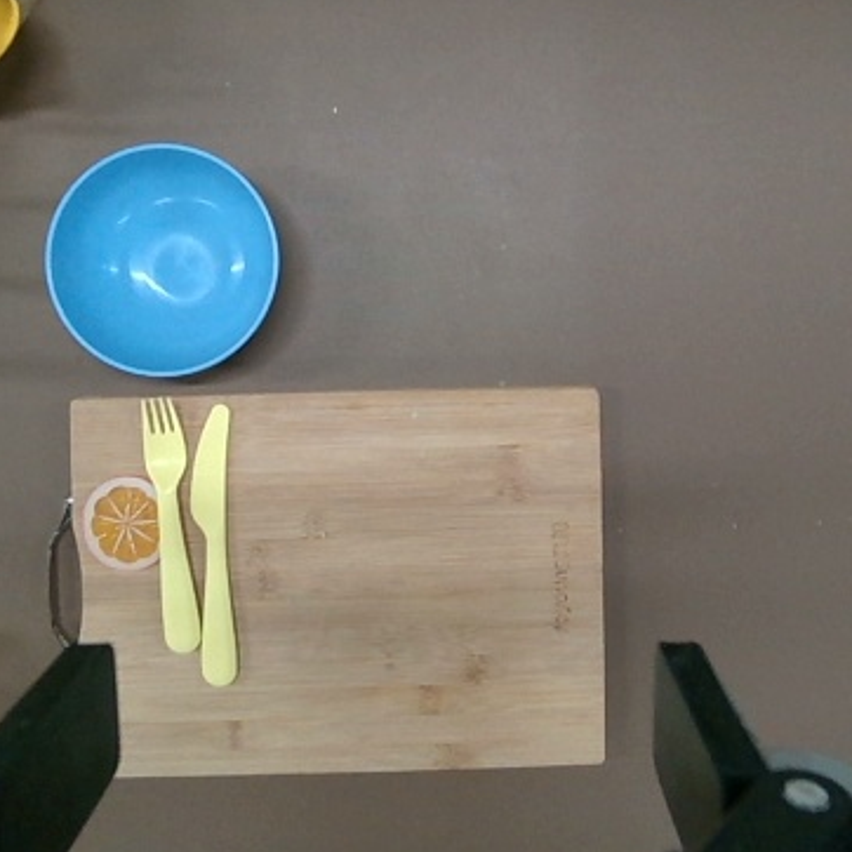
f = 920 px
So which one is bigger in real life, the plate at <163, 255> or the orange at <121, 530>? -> The plate.
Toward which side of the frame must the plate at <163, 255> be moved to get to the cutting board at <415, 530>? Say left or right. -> Right.
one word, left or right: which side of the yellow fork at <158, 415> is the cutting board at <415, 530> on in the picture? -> Right.
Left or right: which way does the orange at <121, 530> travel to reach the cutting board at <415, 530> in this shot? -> Right.
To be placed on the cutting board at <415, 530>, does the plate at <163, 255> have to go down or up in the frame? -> Down.
